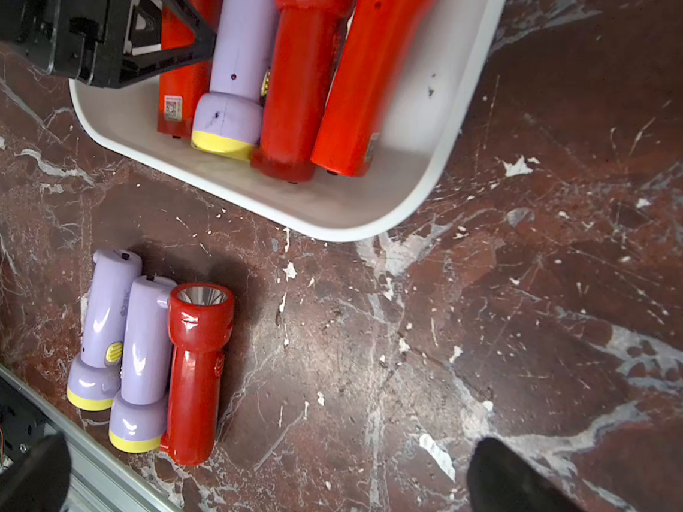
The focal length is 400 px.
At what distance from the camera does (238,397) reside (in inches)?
11.98

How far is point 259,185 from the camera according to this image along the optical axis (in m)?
0.224

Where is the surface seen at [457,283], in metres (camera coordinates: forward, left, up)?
(0.245, -0.061, -0.013)

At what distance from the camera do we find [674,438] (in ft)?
0.742

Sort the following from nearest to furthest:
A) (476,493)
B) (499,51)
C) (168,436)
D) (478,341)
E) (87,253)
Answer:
(476,493) < (499,51) < (478,341) < (168,436) < (87,253)

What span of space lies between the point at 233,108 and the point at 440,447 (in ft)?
0.724

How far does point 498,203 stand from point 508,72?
6.3 cm

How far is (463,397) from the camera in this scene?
0.253 meters

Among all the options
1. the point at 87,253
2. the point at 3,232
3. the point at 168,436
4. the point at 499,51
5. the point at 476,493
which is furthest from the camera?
the point at 3,232

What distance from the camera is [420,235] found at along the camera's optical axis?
0.247m

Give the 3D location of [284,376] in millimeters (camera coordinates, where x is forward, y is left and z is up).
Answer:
(289, 43, -78)

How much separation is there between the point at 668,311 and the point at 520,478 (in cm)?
17.2

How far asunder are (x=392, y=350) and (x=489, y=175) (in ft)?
0.358

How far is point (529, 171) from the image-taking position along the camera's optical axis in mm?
226

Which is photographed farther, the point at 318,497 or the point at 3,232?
the point at 3,232

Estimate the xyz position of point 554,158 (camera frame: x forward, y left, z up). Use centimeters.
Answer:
(22.2, -10.2, 4.6)

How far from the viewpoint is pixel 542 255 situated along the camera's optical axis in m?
0.230

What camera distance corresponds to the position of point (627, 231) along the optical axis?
8.59 inches

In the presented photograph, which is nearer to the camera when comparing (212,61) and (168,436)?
(212,61)

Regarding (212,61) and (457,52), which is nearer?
(457,52)

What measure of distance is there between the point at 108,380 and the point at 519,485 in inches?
12.47

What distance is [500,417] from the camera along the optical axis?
248mm

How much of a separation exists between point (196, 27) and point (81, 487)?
42.0 cm
